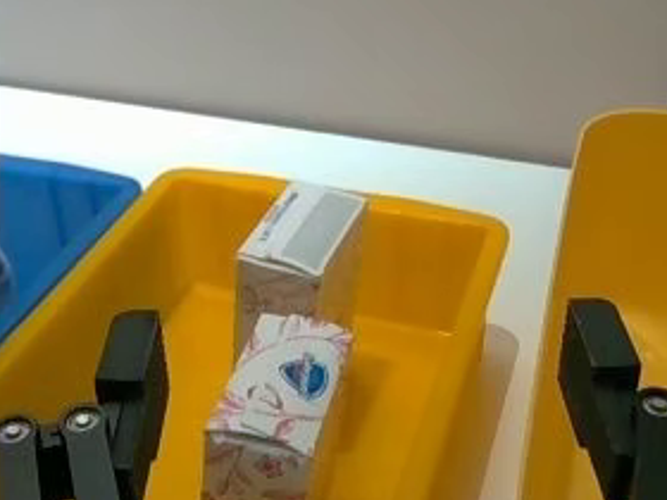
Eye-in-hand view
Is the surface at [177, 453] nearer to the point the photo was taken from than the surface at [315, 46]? yep
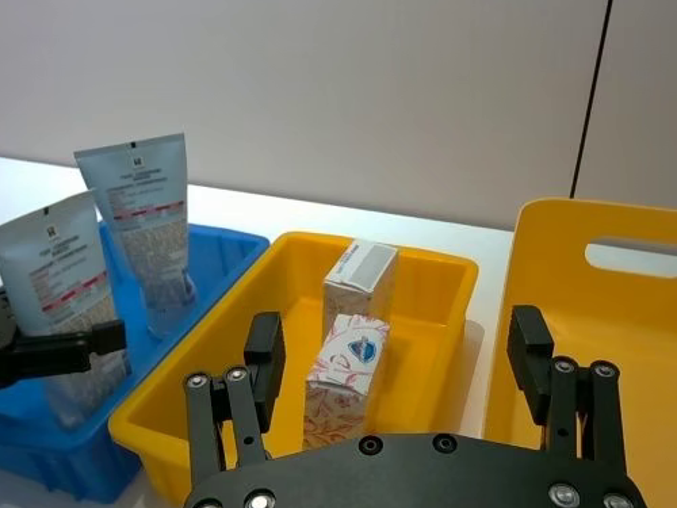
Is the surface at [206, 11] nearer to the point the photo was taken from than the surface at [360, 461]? nope
